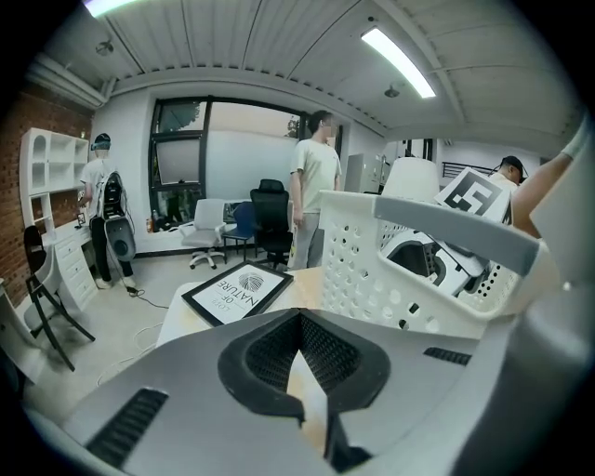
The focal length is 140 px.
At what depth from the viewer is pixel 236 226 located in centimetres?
221.9

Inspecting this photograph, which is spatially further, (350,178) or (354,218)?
(350,178)

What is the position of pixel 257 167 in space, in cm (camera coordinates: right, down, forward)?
(-69.1, -128.9, 226.6)

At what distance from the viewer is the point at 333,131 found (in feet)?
3.345

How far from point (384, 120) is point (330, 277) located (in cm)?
393.1

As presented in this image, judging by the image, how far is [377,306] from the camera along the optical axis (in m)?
0.096

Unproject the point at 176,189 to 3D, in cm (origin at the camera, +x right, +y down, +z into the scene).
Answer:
(-200.9, -86.1, 183.5)

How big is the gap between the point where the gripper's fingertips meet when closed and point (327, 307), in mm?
75

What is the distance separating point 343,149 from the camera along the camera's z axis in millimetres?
2584

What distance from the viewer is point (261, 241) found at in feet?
5.098

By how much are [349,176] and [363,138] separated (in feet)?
3.378

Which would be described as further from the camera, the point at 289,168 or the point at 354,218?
the point at 289,168

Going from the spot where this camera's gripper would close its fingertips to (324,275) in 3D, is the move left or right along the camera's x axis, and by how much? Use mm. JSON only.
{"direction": "right", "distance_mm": 26}

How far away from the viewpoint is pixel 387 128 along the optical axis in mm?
2553

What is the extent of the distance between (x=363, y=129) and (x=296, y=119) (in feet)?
4.913

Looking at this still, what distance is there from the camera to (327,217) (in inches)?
5.68

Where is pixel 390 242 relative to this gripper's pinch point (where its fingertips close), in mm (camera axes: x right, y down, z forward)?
(133, -51, 81)

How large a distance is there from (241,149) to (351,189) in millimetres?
2140

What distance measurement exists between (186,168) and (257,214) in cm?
157.9

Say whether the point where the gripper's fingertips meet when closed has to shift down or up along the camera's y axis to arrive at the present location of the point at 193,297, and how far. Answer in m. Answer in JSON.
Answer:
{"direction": "down", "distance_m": 0.059}

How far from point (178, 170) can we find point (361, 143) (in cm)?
352.0

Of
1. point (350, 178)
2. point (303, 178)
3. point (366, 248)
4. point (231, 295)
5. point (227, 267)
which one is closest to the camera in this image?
point (366, 248)

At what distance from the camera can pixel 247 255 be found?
2127 mm

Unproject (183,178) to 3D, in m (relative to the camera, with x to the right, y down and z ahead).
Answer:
(-1.875, -1.026, 1.842)

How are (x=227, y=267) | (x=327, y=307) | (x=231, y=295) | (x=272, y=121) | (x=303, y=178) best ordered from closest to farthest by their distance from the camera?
(x=327, y=307) → (x=231, y=295) → (x=303, y=178) → (x=227, y=267) → (x=272, y=121)

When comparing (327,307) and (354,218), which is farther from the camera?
(327,307)

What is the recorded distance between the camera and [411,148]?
353.3 cm
